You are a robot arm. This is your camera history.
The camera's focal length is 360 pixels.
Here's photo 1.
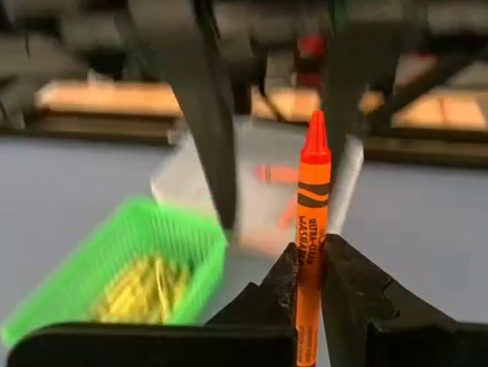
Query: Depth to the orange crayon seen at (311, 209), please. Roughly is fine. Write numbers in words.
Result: Four inches
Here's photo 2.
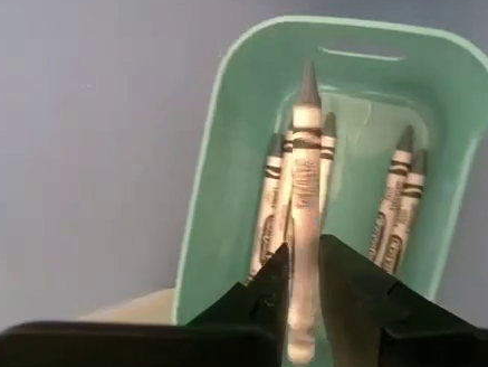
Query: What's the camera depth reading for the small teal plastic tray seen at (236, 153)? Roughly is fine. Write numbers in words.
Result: Seven inches
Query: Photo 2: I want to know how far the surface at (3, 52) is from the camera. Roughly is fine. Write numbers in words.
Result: Ten inches
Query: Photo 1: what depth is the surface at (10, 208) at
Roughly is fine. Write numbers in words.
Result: Seventeen inches
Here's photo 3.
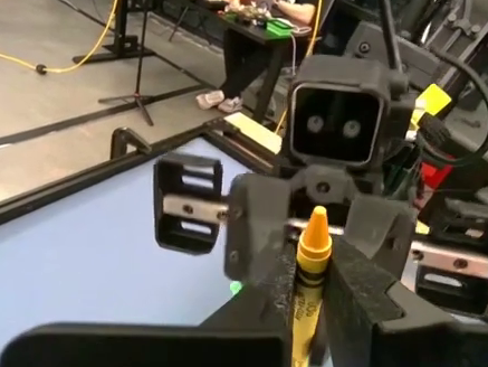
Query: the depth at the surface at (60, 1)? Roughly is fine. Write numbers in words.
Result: One hundred thirty-seven inches
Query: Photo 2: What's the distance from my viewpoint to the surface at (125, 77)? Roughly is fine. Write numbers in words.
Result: Nine inches
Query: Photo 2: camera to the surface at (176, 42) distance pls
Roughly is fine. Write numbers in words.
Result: Nine inches
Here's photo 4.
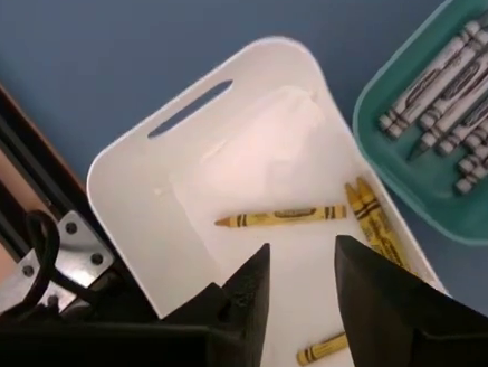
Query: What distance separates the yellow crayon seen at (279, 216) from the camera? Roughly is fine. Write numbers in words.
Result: Ten inches
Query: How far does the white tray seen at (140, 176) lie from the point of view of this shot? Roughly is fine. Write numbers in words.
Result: Ten inches
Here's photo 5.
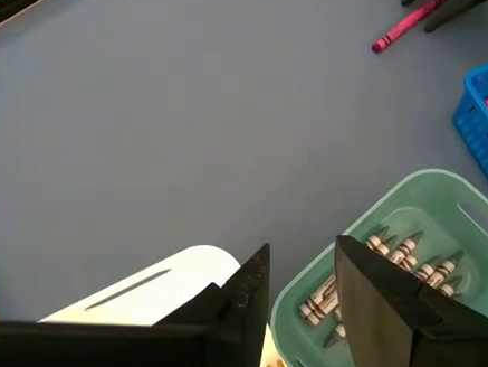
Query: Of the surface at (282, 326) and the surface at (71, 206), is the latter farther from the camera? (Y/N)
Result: Y
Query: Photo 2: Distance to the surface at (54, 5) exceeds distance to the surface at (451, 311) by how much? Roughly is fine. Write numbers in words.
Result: Three inches
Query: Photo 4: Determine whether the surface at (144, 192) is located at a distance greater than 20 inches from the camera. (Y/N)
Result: N
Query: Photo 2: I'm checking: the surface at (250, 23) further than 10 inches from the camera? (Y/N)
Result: N
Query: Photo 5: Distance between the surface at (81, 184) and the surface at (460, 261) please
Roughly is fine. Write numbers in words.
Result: Twelve inches
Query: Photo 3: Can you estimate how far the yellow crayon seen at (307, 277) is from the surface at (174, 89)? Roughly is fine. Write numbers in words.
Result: One hundred ten inches
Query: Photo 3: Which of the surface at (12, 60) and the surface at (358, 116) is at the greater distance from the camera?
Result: The surface at (12, 60)
